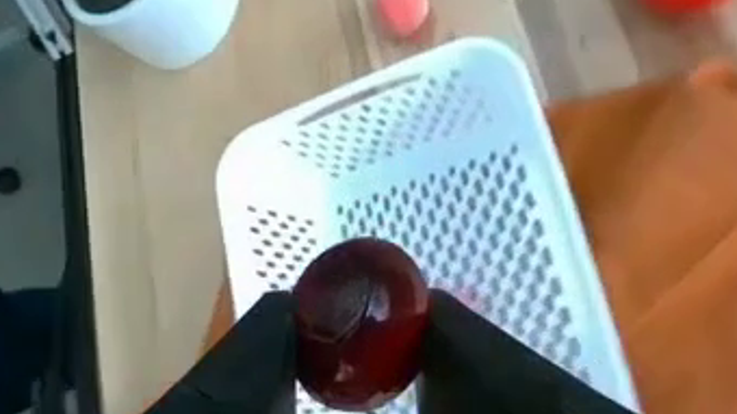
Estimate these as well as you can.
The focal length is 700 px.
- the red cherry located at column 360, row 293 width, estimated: 1.7cm
